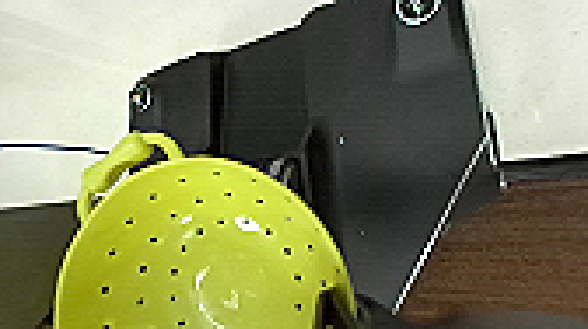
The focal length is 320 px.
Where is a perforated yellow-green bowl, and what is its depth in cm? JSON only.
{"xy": [204, 253], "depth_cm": 14.0}
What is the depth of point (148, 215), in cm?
13.0
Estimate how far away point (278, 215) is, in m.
0.133
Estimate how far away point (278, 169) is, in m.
0.401
